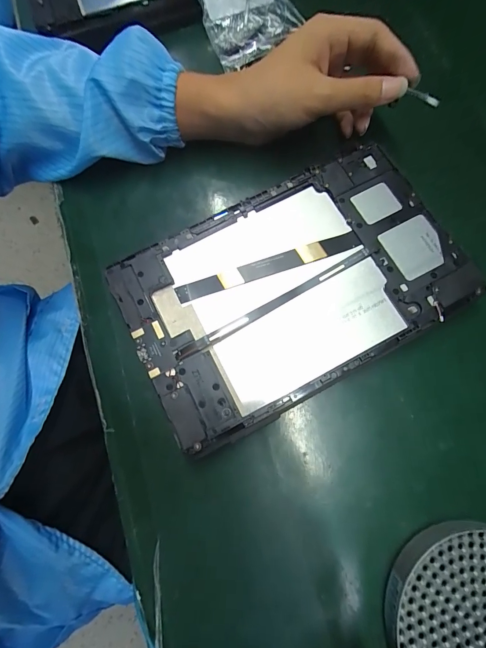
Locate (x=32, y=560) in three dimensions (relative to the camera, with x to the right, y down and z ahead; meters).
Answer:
(-0.193, 0.216, 0.309)

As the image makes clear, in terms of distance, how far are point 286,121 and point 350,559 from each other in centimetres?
31.8

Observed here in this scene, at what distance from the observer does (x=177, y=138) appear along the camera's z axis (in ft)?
0.918

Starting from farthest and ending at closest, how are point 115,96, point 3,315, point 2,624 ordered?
point 3,315
point 2,624
point 115,96

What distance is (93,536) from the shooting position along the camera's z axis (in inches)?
14.21

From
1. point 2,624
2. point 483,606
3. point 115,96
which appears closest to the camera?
point 483,606

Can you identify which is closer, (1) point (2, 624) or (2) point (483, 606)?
(2) point (483, 606)

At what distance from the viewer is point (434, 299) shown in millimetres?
232

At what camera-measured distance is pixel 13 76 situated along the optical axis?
25.1 centimetres

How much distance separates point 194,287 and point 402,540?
0.223 metres

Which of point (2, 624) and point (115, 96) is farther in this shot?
point (2, 624)

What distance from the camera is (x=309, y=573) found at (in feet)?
0.715

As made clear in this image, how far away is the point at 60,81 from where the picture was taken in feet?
0.836

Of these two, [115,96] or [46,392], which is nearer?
[115,96]

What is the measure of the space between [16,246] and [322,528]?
4.238 ft

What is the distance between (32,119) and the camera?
0.868 feet

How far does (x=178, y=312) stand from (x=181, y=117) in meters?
0.164

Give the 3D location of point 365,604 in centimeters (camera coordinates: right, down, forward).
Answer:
(7.8, 17.7, 21.0)

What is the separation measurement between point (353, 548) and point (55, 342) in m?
0.366

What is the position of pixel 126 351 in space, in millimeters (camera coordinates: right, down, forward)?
(-90, 21, 258)

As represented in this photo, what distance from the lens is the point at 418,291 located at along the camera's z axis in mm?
233

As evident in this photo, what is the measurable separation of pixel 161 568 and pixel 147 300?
18.1 cm

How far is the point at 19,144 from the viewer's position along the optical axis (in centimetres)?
28.1
